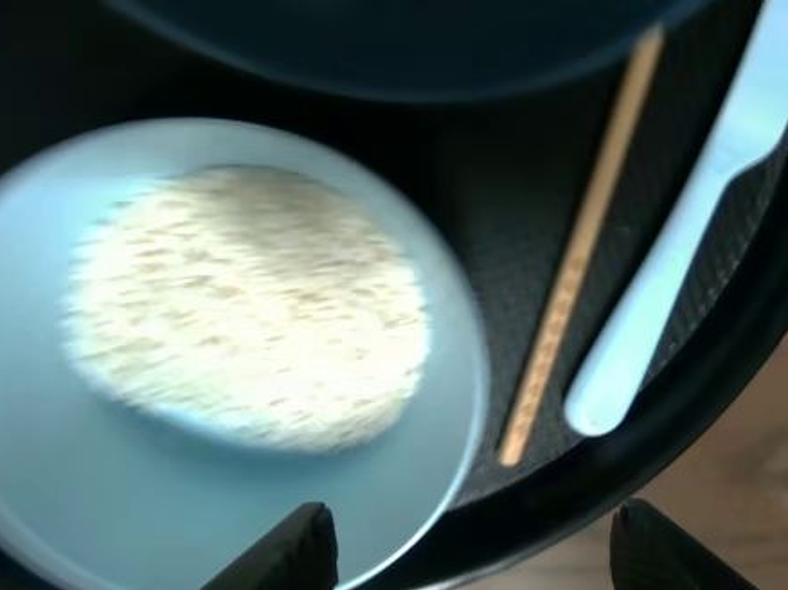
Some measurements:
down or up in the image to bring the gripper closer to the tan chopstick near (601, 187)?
up

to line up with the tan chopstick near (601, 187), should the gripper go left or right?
right

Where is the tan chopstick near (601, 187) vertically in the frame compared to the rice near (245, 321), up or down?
up

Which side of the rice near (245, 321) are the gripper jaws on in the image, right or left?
right

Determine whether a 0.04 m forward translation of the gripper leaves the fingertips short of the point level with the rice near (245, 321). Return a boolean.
true

